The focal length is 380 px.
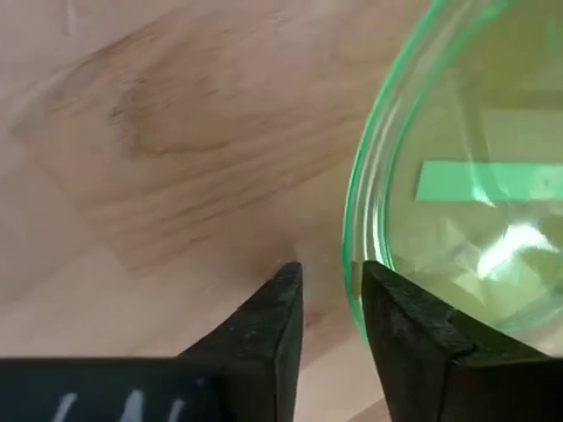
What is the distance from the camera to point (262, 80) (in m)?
0.084

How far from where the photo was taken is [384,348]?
0.277 feet

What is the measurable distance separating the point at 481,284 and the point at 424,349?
0.079m

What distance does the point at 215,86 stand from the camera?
0.081 metres

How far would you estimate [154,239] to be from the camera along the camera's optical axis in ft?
0.298

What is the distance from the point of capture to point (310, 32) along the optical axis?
83mm

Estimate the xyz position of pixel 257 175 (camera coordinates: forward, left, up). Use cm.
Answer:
(9.2, 0.6, 0.9)

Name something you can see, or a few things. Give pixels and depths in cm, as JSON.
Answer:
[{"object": "neon green plate", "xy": [516, 176], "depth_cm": 11.5}]

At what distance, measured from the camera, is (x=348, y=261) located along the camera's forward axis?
0.109 metres

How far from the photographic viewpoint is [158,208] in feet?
0.289

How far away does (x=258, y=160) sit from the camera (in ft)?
0.297

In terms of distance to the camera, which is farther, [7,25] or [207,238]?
[207,238]

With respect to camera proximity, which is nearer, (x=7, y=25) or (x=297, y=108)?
(x=7, y=25)

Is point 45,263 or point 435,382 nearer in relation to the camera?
point 435,382

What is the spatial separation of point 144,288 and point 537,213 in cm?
12.5

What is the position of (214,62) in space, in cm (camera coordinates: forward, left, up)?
(8.0, 1.4, 3.1)

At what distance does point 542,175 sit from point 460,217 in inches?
1.25

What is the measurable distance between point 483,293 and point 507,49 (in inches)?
3.16
